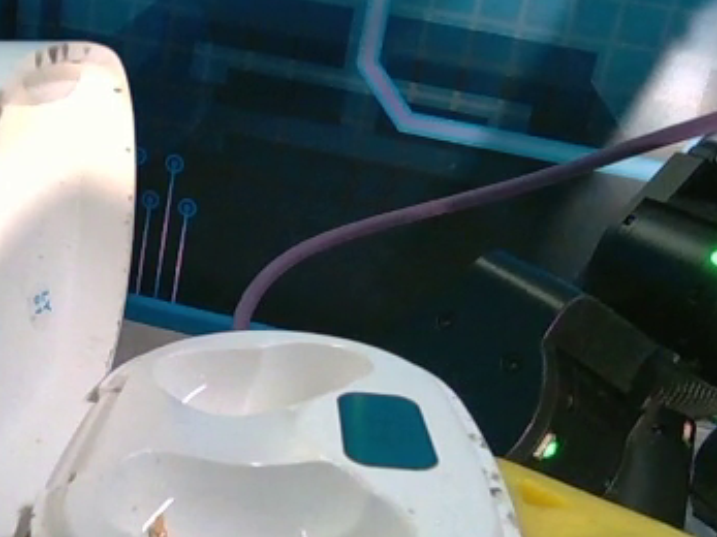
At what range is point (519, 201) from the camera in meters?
0.715

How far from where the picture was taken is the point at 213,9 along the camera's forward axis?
682 millimetres

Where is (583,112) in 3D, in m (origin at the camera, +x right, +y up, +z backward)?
(0.186, 0.131, -0.689)

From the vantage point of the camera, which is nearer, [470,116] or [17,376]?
[17,376]

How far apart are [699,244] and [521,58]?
0.431m

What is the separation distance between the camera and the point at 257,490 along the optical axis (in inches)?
2.81

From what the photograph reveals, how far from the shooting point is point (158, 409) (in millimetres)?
81

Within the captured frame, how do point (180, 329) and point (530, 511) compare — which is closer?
point (530, 511)

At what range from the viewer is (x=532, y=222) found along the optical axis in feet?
2.363

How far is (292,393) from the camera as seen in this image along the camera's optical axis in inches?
3.53

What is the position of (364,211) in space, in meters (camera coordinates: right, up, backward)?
(0.004, 0.052, -0.729)

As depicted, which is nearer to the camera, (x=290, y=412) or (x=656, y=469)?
(x=290, y=412)

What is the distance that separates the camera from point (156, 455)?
73mm

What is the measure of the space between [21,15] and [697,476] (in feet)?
2.097

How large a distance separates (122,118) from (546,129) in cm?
63.7

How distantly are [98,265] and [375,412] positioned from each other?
4.1cm

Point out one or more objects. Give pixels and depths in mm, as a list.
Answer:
- open charging case (271, 531): 69 mm

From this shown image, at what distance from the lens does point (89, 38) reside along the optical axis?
2.318 ft
